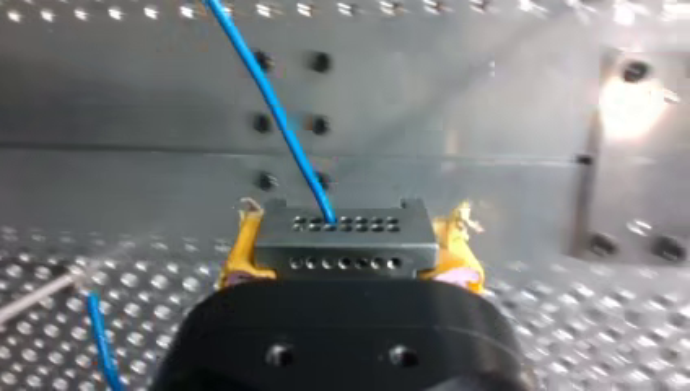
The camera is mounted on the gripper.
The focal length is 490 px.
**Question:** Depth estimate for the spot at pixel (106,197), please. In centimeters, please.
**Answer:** Approx. 28.2 cm.

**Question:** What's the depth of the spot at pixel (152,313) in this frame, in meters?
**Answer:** Approx. 0.298 m.

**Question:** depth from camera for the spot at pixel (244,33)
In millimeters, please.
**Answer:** Approx. 243 mm.

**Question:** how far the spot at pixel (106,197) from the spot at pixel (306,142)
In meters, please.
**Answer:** Approx. 0.124 m.

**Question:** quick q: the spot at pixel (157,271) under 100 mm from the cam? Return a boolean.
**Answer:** False

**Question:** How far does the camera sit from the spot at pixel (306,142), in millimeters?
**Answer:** Approx. 252 mm.

